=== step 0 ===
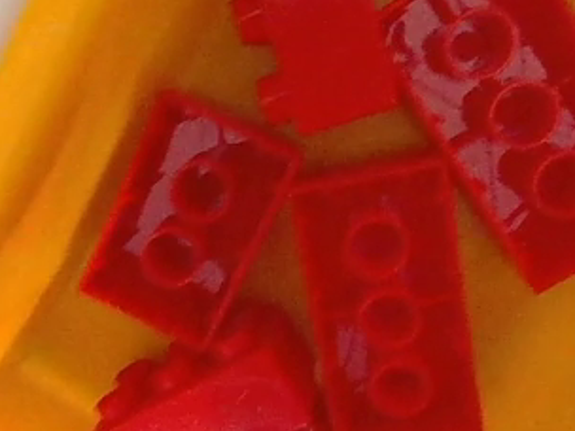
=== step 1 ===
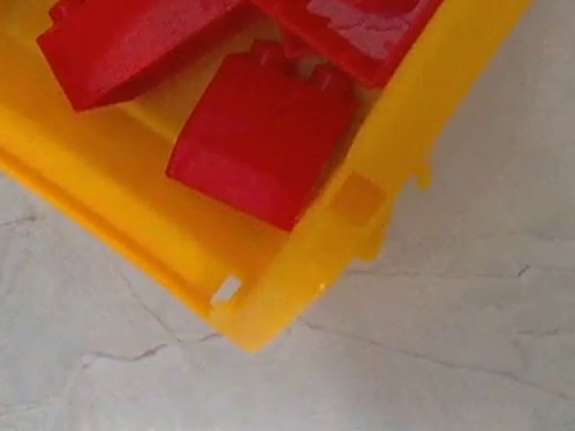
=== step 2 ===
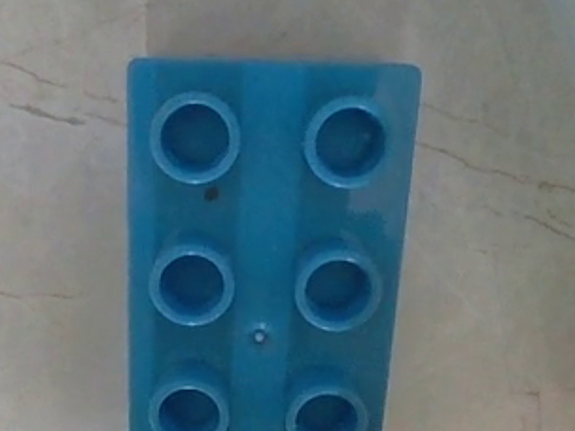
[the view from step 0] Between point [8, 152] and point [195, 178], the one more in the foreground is point [8, 152].
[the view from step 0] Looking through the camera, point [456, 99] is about 15.1 centimetres away.
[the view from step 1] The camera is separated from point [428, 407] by 20.4 centimetres.
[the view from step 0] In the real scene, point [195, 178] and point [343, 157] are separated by 3.1 centimetres, point to point.
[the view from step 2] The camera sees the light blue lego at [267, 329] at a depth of 8.9 centimetres.
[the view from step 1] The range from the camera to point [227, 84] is 17.2 centimetres.
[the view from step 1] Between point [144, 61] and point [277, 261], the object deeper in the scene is point [144, 61].
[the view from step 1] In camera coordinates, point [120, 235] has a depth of 16.9 centimetres.
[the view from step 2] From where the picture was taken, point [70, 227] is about 10.3 centimetres away.
